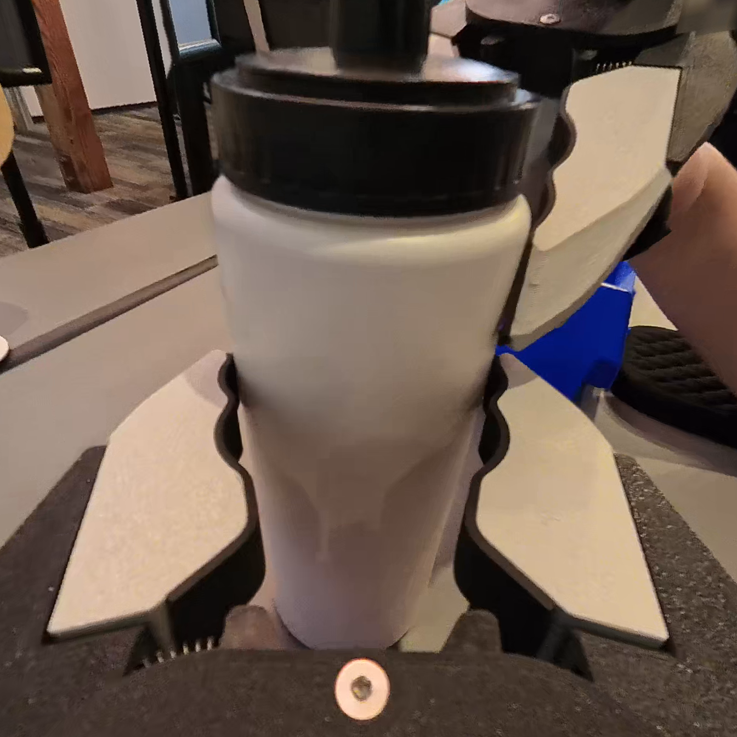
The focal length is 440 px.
Query: What's the depth to the white bottle located at [365, 366]? Reply in plain English.
Result: From where the picture was taken, the white bottle located at [365, 366] is about 3.6 inches away.
Query: For the log: distance between the point at [12, 233] and the black screw lid located at [370, 138]? Reply in plain English.
Result: The actual distance between the point at [12, 233] and the black screw lid located at [370, 138] is close to 109.7 inches.
Query: The point at [12, 233] vs the point at [357, 333]: how much deeper into the scene is the first? Reply in plain English.
Result: From the viewpoint, the point at [12, 233] is farther than the point at [357, 333] by approximately 81.8 inches.
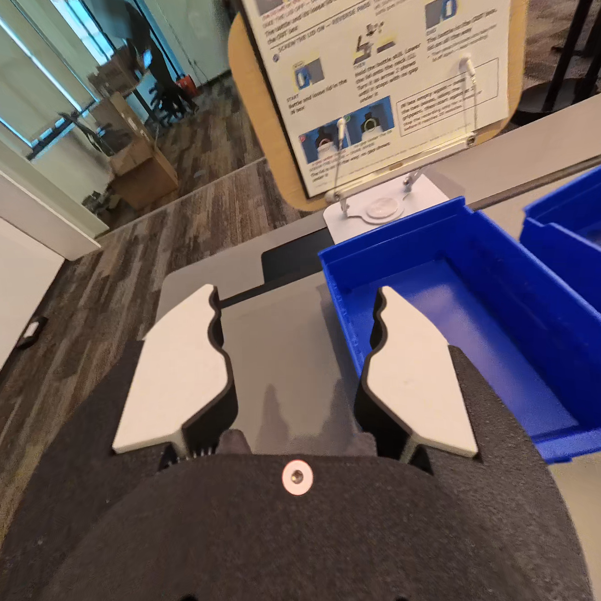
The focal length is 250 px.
Query: What's the depth to the grey table located at [276, 341]? Reply in plain English.
Result: From where the picture was taken, the grey table located at [276, 341] is about 17.1 inches away.
Query: For the log: distance between the instruction board located at [383, 91] and the black strip located at [289, 260]? Reply in plain English.
Result: The actual distance between the instruction board located at [383, 91] and the black strip located at [289, 260] is close to 12.2 inches.
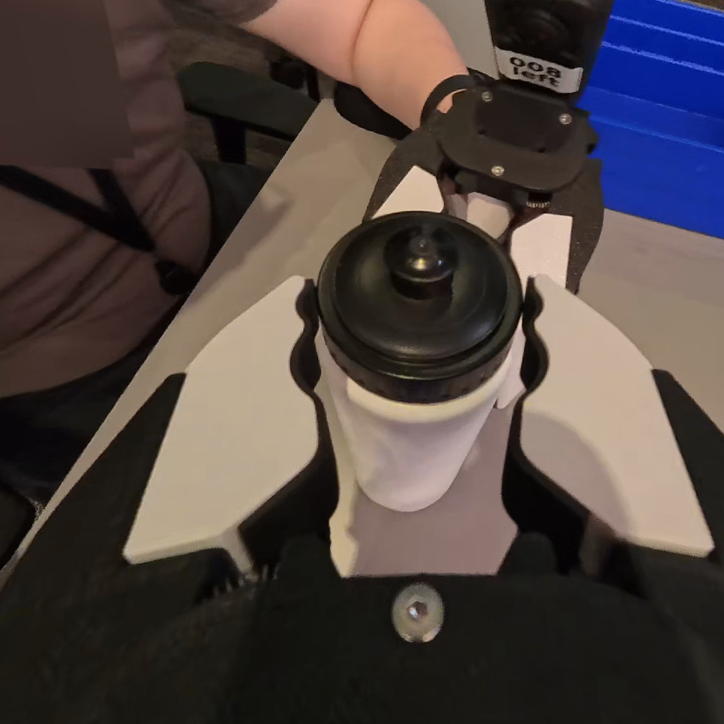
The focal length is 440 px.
Query: What's the depth to the black screw lid located at [418, 318]? Reply in plain English.
Result: From where the picture was taken, the black screw lid located at [418, 318] is about 4.8 inches away.
Query: For the log: distance between the point at [408, 546] and the black screw lid located at [418, 318]? Reply in plain English.
Result: The actual distance between the point at [408, 546] and the black screw lid located at [418, 318] is close to 8.8 inches.
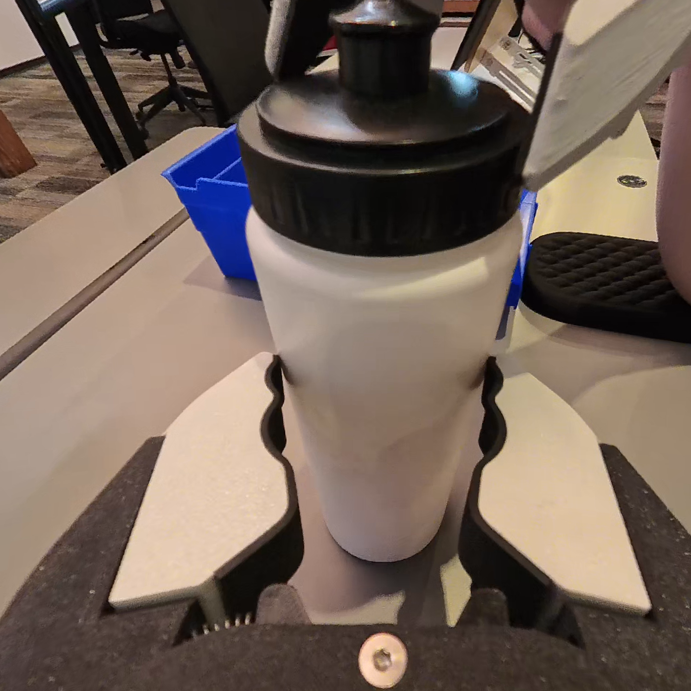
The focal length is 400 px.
Query: What's the depth to the black mat located at [607, 290]? Reply in plain English.
Result: From where the picture was taken, the black mat located at [607, 290] is about 12.8 inches away.
Query: For the log: distance between the point at [67, 631] and the bottle located at [383, 367]? Reply in plain English.
Result: The actual distance between the point at [67, 631] and the bottle located at [383, 367] is close to 2.8 inches.
